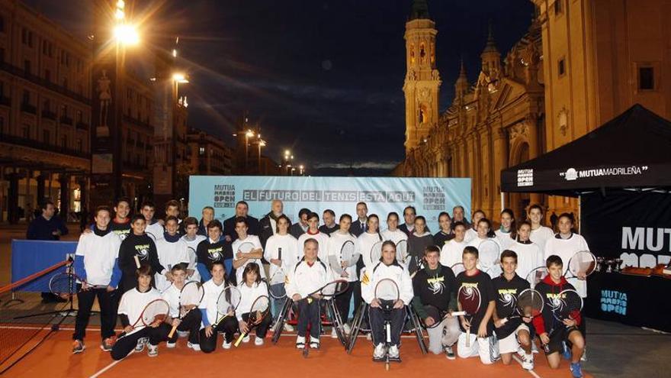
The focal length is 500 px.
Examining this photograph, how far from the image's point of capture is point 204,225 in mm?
10898

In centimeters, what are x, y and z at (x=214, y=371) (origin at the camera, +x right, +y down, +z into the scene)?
(-180, 272, 745)

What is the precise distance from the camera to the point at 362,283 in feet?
28.0

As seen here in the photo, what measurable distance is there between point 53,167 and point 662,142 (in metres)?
56.2

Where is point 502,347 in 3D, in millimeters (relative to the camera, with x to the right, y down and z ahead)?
(2664, 2536, 7996)

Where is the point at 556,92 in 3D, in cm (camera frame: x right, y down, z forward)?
(1244, -546, 2819)

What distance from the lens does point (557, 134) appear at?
27797mm

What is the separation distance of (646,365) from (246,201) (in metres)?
8.97

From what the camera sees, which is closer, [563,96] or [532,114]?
[563,96]

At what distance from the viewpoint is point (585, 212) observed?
42.1 ft

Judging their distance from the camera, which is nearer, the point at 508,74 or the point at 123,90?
the point at 123,90

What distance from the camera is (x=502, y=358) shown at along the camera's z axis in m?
7.98

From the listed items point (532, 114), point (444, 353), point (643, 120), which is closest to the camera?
point (444, 353)

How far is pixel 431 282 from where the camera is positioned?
28.1ft

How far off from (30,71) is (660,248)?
66.5m

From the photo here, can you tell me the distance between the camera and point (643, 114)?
34.4 ft

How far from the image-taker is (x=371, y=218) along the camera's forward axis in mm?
9852

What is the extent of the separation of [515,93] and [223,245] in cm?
3016

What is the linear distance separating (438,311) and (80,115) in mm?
74265

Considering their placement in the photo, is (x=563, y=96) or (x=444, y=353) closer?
(x=444, y=353)

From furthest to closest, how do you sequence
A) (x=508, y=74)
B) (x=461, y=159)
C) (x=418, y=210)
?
(x=461, y=159), (x=508, y=74), (x=418, y=210)

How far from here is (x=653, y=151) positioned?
9.15 m

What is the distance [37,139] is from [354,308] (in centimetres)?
6203
